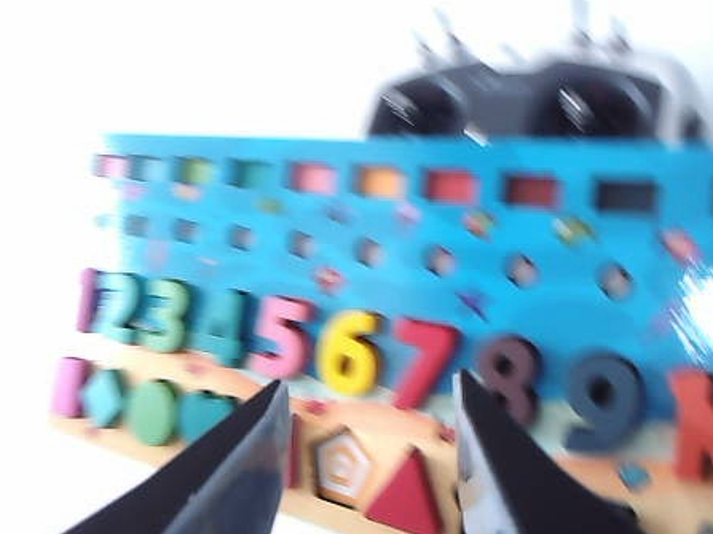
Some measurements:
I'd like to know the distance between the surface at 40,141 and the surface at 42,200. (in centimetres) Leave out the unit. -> 6.4
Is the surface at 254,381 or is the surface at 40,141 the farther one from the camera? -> surface at 40,141
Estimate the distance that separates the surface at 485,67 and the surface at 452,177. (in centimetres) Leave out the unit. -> 7.2
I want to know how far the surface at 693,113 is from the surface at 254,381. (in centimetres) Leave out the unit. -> 24.0
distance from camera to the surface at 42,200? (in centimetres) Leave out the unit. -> 57.4
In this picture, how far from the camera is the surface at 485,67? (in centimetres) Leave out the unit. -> 35.8
